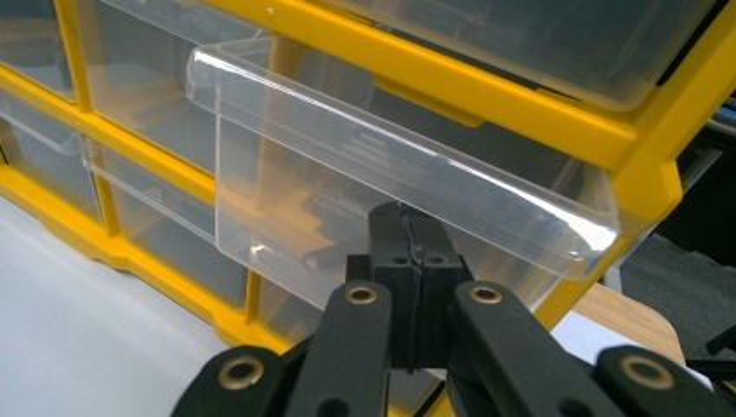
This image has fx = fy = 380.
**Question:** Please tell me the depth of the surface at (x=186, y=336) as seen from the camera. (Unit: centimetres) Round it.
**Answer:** Close to 25cm.

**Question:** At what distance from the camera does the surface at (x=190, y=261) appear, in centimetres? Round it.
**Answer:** That's 24cm.

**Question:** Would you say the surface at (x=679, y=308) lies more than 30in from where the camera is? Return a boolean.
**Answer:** true

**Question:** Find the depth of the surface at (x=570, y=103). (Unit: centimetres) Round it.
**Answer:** About 11cm.

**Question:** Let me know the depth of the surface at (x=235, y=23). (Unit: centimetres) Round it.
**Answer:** Maybe 14cm.

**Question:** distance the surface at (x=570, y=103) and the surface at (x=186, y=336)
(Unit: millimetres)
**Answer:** They're about 254mm apart.

